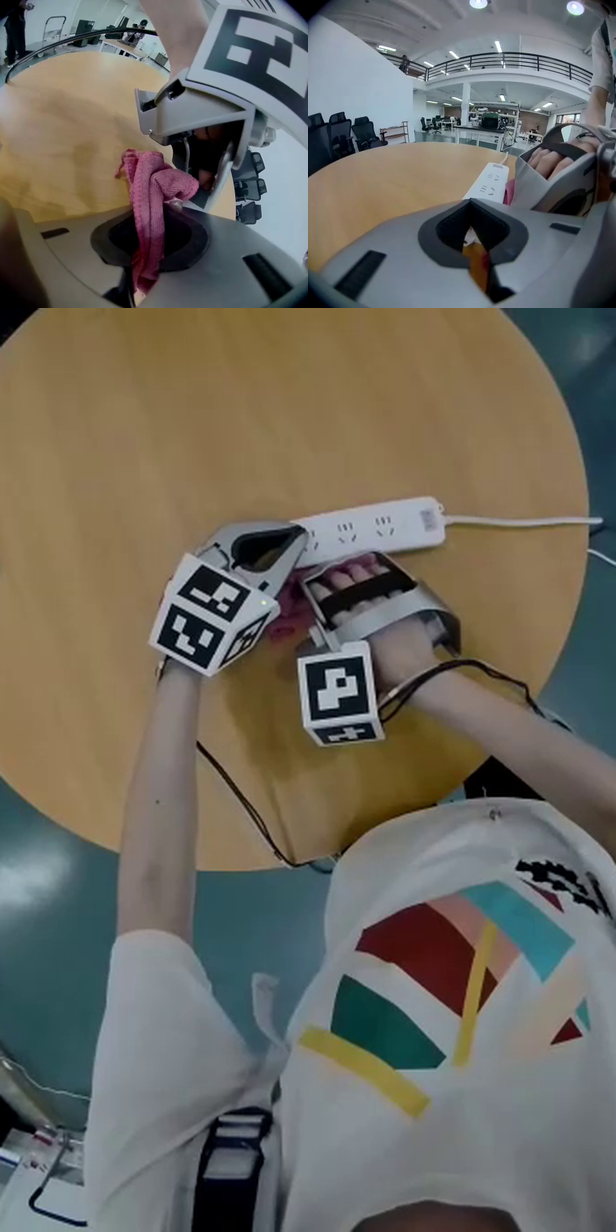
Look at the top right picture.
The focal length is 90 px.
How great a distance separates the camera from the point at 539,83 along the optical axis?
2061 mm

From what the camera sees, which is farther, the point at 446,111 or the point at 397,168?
the point at 446,111

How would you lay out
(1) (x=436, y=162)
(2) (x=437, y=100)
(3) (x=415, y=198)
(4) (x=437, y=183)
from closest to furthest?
(3) (x=415, y=198), (4) (x=437, y=183), (1) (x=436, y=162), (2) (x=437, y=100)

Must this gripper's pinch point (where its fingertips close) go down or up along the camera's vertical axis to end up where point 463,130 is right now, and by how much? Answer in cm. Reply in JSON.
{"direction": "up", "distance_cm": 43.7}

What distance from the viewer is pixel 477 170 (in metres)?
0.252

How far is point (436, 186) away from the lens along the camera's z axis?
18.9 centimetres

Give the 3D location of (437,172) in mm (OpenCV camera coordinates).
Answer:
(-66, 50, 240)

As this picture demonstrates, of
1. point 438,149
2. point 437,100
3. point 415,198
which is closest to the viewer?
point 415,198

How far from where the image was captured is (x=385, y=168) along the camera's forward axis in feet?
0.803

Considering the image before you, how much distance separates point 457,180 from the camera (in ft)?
0.690

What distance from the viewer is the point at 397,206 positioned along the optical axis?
0.436ft

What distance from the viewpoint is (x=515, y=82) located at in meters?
2.541

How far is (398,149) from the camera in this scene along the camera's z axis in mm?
402

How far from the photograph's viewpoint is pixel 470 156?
34.7 centimetres

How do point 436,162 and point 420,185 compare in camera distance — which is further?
point 436,162

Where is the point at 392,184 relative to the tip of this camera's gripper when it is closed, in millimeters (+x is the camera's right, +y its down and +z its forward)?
(-182, 17, 74)

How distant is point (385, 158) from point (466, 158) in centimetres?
31.8

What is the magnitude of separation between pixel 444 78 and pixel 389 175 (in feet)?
16.794

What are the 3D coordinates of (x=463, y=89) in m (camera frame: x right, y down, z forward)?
(0.027, -2.857, 3.554)

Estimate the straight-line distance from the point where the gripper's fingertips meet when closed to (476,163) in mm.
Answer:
183

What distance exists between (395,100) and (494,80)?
3500 mm

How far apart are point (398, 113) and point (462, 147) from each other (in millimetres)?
2960

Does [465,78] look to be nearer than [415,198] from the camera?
No

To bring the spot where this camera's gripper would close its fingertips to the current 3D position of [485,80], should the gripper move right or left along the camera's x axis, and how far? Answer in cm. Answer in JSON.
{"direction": "right", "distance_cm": 85.8}

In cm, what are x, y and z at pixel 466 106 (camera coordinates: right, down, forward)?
(17.6, -208.0, 371.8)

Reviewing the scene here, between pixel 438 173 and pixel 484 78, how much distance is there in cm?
421.1

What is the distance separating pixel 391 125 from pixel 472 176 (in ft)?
9.772
